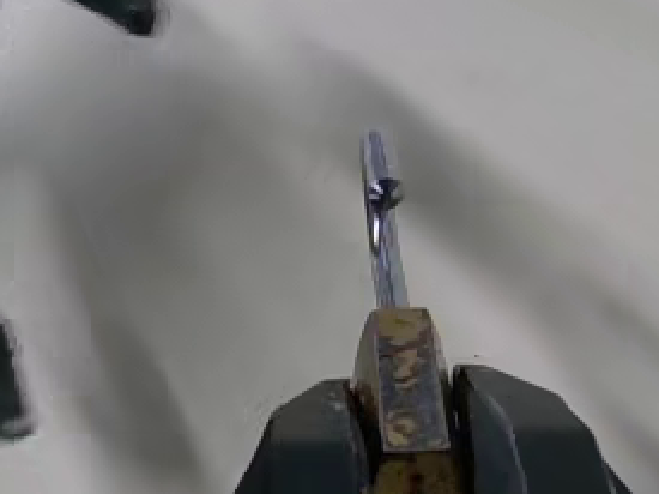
Prompt: How far would I have to move to get from the brass padlock @ (406, 387) to the spot at pixel (494, 229) in a straight line?
Response: 3.3 inches

Prompt: Camera-wise, the spot at pixel (494, 229) or the spot at pixel (216, 226), which is closer?
Response: The spot at pixel (494, 229)

Prompt: Estimate how far from the lens the brass padlock @ (406, 387) is.
Response: 3.5 inches

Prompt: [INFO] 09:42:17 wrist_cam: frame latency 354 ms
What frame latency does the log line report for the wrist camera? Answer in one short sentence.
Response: The log reports a frame latency of 354 ms.

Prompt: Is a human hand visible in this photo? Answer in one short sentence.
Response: No, there is no human hand in view.

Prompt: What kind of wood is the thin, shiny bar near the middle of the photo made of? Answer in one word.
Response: Metal

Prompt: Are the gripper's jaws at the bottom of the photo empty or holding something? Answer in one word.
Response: Holding

Prompt: distance camera the spot at pixel (478, 286)
Response: 6.5 inches

